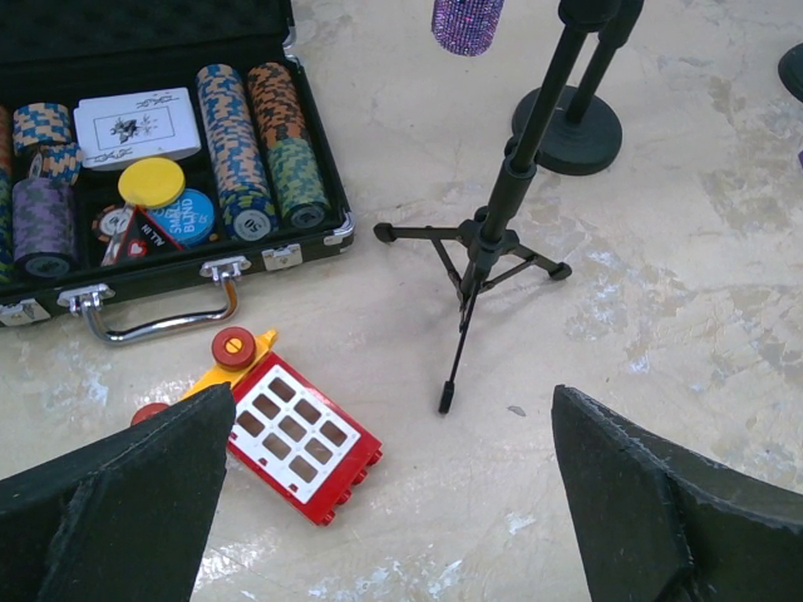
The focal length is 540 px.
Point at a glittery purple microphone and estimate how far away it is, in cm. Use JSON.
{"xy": [467, 38], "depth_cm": 30.4}
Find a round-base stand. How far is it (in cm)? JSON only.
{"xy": [581, 144], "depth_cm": 51.6}
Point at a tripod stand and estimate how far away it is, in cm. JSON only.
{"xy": [482, 235], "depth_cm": 35.0}
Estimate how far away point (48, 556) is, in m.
0.07
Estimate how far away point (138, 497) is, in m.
0.09
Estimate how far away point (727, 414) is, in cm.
42.3
